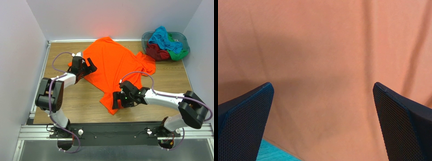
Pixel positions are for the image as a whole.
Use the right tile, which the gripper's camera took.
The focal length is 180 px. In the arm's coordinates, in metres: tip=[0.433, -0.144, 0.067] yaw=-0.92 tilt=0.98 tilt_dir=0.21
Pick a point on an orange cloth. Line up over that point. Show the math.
Orange cloth: at (326, 29)
Going straight down, the gripper lands at: (299, 81)
Offset right in the image ≈ 0.033 m
Offset up in the image ≈ 0.058 m
Image right, in the arm's axes = (cos(yaw), sin(yaw)) = (cos(-0.92), sin(-0.92)) = (0.606, -0.796)
Image up, in the arm's axes = (-sin(yaw), cos(yaw)) = (0.796, 0.606)
Move = offset right × image right + offset up × image up = 0.033 × (0.606, -0.796) + 0.058 × (0.796, 0.606) = (0.066, 0.009) m
Target = tip + move = (0.433, -0.144) + (0.066, 0.009) = (0.499, -0.135) m
Distance to move = √(0.066² + 0.009²) = 0.067 m
Already lined up (within 0.02 m)? 0.067 ≥ 0.02, so no
